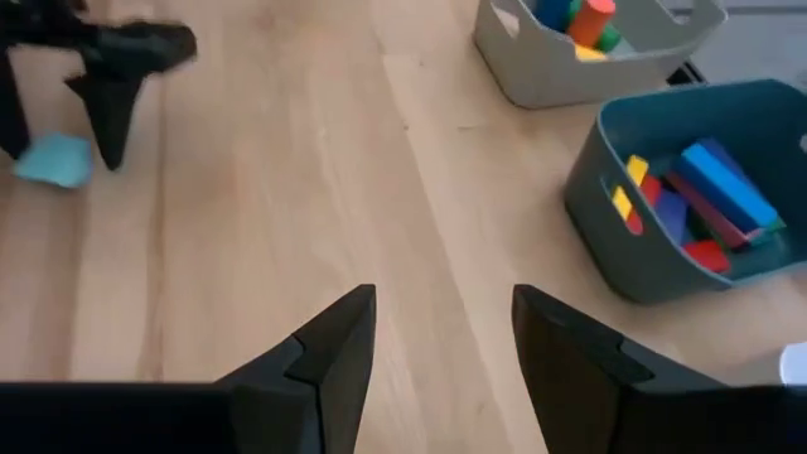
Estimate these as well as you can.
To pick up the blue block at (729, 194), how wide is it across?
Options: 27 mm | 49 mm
27 mm
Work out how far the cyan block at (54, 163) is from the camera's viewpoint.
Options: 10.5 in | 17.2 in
10.5 in
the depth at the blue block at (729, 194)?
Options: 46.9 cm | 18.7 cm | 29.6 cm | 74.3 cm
29.6 cm
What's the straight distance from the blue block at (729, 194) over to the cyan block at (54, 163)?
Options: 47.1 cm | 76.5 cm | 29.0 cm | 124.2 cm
47.1 cm
